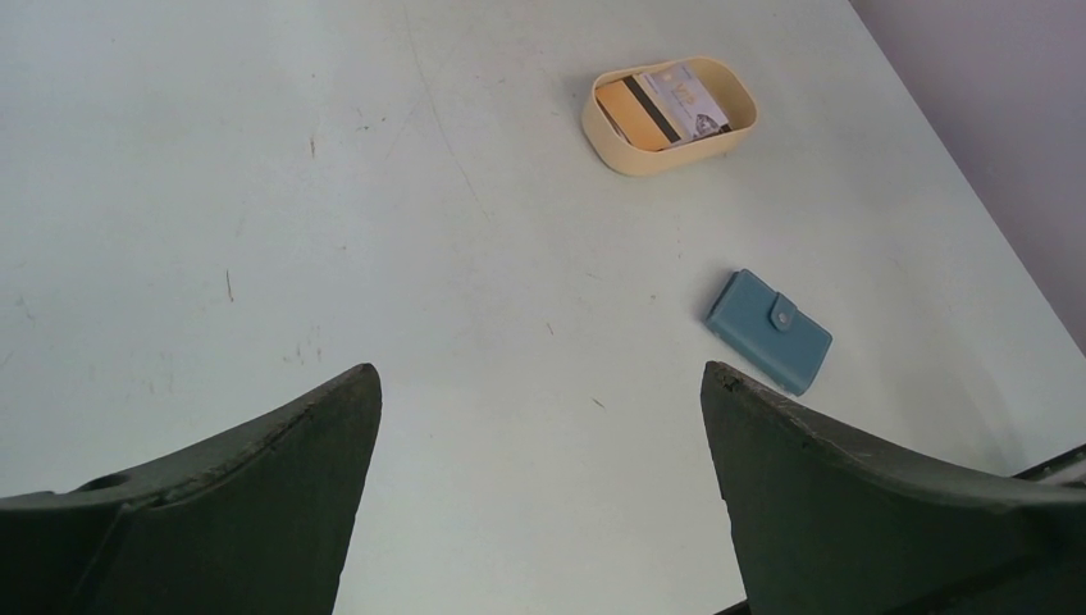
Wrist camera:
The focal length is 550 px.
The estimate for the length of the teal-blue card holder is 4 inches.
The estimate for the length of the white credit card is 3 inches.
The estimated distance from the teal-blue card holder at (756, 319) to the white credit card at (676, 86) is 10 inches.
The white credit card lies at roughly 22 inches from the camera.
